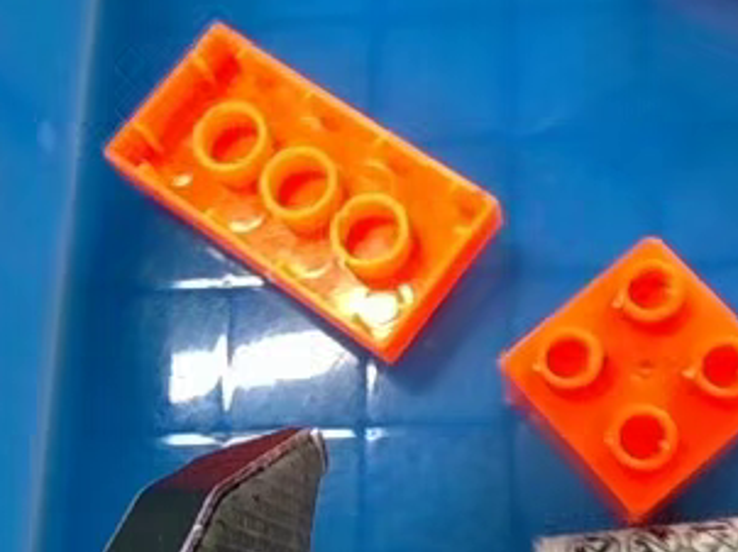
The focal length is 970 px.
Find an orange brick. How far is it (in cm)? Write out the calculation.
Pixel: (270, 164)
Edges: (160, 86), (451, 288)
Span in the image = sqrt((451 - 160)**2 + (288 - 86)**2) = 354 px
Real span ~ 6.0 cm
Distance = focal length * real span / span in the image = 970 * 6.0 / 354 = 16.4 cm
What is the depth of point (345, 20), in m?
0.179
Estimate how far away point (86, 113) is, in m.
0.174
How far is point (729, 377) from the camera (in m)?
0.142
